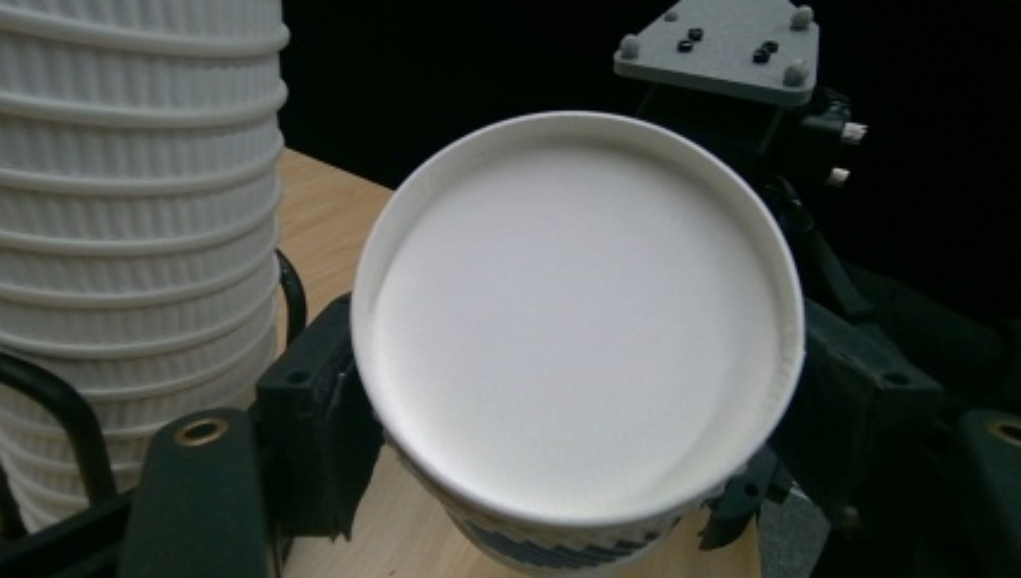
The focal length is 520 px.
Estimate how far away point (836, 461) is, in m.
0.072
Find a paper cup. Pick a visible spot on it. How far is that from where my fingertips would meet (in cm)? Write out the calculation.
Where the fingertips would meet: at (555, 324), depth: about 11.4 cm
Paper cup: at (579, 321), depth: about 7.3 cm
Ahead = object depth - fingertip depth = 7.3 - 11.4 = -4.1 cm
Right of the fingertips: about 0.0 cm
Down from the fingertips: about -0.3 cm
Straight-line distance = sqrt(ahead^2 + right^2 + down^2) = sqrt((-4.1)^2 + 0.0^2 + (-0.3)^2) = 4.1 cm
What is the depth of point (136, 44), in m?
0.099
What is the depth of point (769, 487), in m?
0.128
